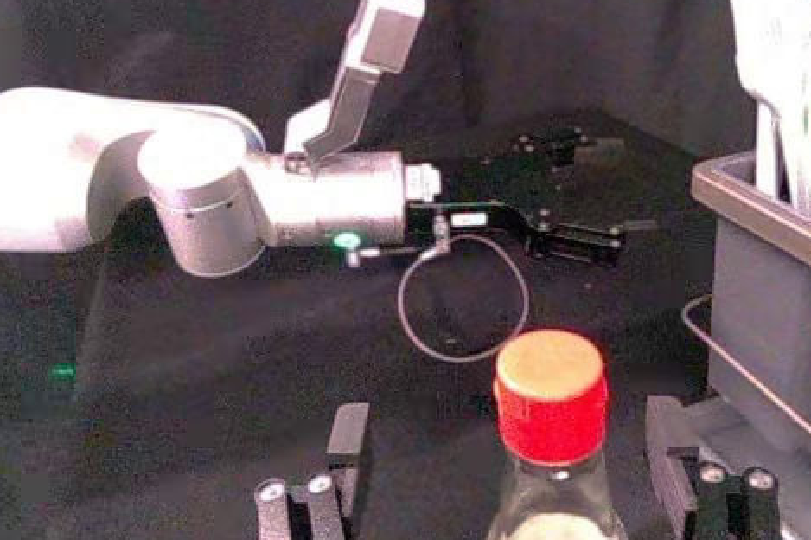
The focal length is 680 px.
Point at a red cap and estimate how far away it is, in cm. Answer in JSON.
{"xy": [550, 372], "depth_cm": 18.0}
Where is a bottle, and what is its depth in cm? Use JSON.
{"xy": [557, 516], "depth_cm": 18.6}
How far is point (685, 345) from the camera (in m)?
0.451
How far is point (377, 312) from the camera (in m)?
0.507
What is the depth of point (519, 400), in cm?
17.6
